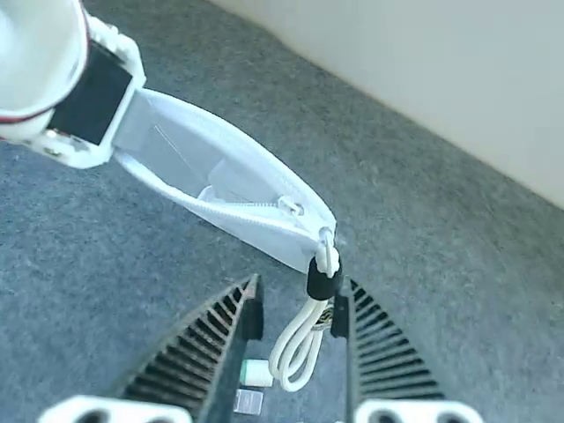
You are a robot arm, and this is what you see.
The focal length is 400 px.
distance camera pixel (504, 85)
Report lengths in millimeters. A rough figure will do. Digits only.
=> 407
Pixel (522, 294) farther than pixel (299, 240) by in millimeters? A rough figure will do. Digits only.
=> 208
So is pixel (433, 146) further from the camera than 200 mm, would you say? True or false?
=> true
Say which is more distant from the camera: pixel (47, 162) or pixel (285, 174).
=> pixel (47, 162)
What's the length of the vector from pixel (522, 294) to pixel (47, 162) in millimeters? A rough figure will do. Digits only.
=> 500
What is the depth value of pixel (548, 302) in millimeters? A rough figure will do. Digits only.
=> 402
